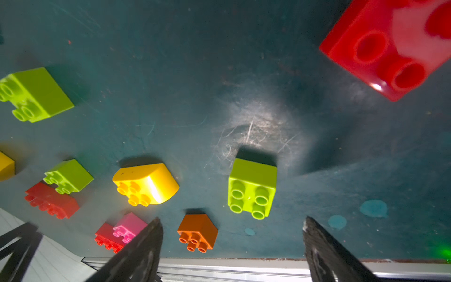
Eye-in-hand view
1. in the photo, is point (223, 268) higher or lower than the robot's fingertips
lower
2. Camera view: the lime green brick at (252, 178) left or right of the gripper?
right
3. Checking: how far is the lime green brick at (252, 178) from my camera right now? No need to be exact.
4 inches
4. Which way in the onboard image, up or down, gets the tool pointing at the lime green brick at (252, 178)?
up
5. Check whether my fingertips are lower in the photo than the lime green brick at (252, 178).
yes
